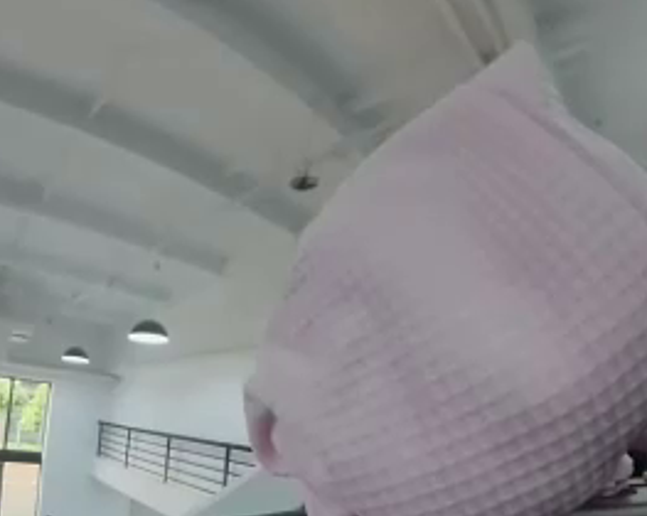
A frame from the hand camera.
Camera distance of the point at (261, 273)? I'd say 514.1 cm.
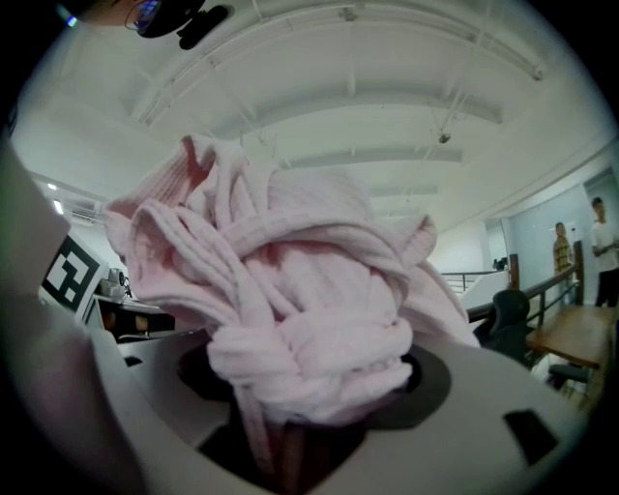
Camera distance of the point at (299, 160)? I'd say 286.2 cm.
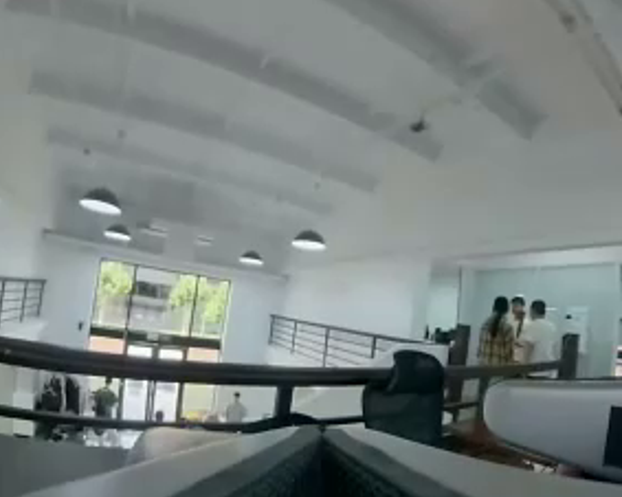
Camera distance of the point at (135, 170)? I'd say 521.9 cm.
